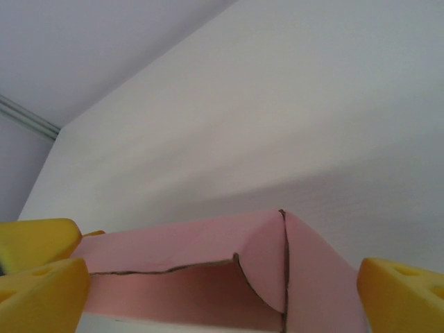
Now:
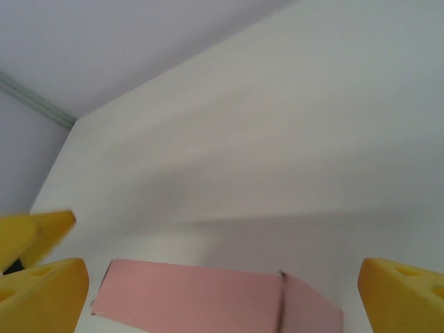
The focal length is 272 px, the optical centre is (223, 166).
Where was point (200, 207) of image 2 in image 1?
[199, 182]
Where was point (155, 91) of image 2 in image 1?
[141, 84]
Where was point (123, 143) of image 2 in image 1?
[111, 139]
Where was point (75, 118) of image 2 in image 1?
[59, 126]
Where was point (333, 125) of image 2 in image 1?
[335, 72]
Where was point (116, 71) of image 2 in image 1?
[100, 72]
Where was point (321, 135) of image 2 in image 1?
[324, 84]
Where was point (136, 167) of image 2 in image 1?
[126, 158]
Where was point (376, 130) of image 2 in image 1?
[384, 66]
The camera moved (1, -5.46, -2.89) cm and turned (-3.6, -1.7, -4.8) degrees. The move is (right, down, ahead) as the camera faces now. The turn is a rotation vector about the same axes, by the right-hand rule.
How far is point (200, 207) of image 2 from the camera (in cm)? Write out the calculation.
In image 1: (199, 182)
Lens distortion: small
Without the rotation = (199, 182) rotated by (3.6, 1.7, 4.8) degrees = (207, 163)
Parallax in y = 163 - 207 = -44 px
Pixels from centre = 163 - 166 = -3 px
Depth = (focal length * move down - pixels from centre * move ahead) / parallax = (272 * (-5.46) - (-3) * (-2.89)) / (-44) = (-1485.12 - 8.67) / (-44) = -1493.79 / (-44) = 33.9 cm
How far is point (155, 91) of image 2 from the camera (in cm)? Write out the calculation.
In image 1: (141, 84)
Lens distortion: small
Without the rotation = (141, 84) rotated by (3.6, 1.7, 4.8) degrees = (156, 59)
Parallax in y = 59 - 91 = -32 px
Pixels from centre = 59 - 166 = -107 px
Depth = (focal length * move down - pixels from centre * move ahead) / parallax = (272 * (-5.46) - (-107) * (-2.89)) / (-32) = (-1485.12 - 309.23) / (-32) = -1794.35 / (-32) = 56.1 cm
